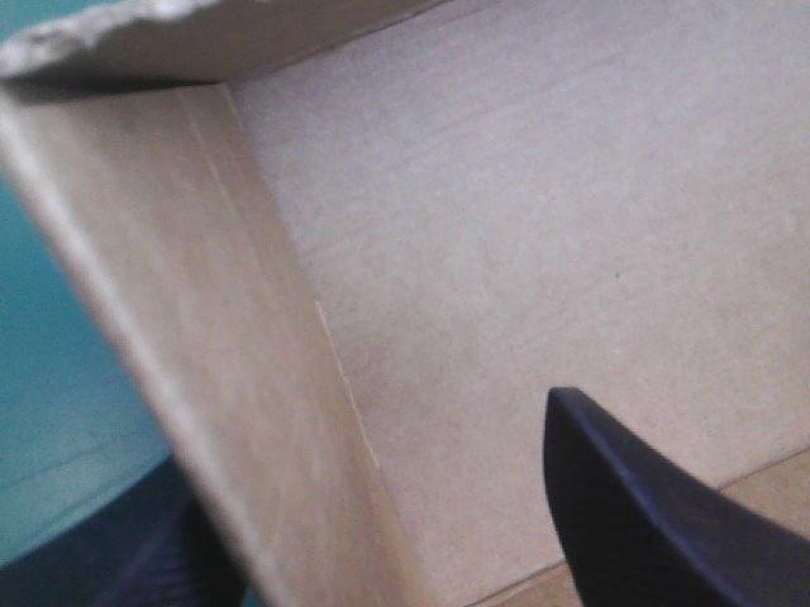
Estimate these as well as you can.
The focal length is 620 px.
Input: How far is the box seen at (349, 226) displaced sideways from the gripper fingers? Give it in millimetres. Tell me briefly.
Output: About 17 millimetres left, I think.
Input: what's the forward distance to the box from the fingertips along the gripper's axis
Give it in millimetres. Tell me briefly.
Output: 90 millimetres ahead.
Input: how about the box, up or down from the gripper's centerline in the gripper cam? Answer in a sentence.
Output: Shift up.
